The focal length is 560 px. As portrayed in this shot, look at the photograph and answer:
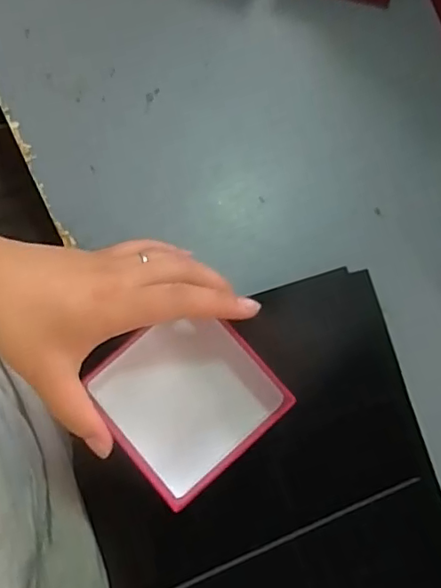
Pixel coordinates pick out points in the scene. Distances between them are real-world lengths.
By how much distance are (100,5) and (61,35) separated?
39mm

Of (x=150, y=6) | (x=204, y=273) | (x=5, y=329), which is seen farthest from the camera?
(x=150, y=6)

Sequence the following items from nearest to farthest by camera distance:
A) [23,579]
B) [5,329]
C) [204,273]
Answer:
[5,329], [204,273], [23,579]

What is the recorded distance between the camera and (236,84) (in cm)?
45.1

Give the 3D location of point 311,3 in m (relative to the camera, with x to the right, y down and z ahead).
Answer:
(0.074, -0.235, 0.436)

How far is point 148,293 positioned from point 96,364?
5.2 cm

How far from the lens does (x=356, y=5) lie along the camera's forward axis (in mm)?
438

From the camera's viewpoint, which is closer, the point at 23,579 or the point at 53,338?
the point at 53,338

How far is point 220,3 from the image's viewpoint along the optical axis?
43.3cm

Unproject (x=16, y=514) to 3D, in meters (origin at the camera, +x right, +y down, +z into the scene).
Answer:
(-0.134, 0.144, 0.371)

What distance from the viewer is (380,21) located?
44.1 cm

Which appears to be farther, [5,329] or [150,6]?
[150,6]

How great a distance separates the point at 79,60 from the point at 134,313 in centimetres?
24.5

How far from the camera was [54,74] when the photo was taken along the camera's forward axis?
0.42 metres

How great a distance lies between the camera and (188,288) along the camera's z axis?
0.29 meters

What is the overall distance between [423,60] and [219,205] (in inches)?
8.28

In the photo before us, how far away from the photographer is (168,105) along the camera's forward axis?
0.46m

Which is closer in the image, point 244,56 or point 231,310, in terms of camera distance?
point 231,310

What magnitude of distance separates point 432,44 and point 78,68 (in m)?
0.28

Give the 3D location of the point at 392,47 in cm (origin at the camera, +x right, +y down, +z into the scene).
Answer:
(14.0, -20.1, 44.5)

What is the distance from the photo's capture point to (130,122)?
46.4 centimetres

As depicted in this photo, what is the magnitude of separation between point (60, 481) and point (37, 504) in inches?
1.04

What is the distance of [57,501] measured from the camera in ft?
1.43
